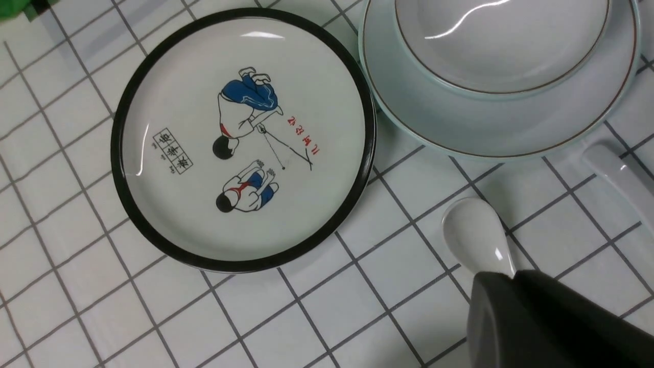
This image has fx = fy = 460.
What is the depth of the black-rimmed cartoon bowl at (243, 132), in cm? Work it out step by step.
Physical size ≈ 18.6 cm
Edge pixels: (111, 140), (375, 140)
Size in pixels = 375 − 111 = 264 px
Depth = focal length × physical size ÷ size in pixels = 460 × 18.6 ÷ 264 = 32.4 cm
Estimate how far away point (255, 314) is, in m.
0.316
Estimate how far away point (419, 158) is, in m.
0.319
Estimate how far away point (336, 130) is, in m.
0.320
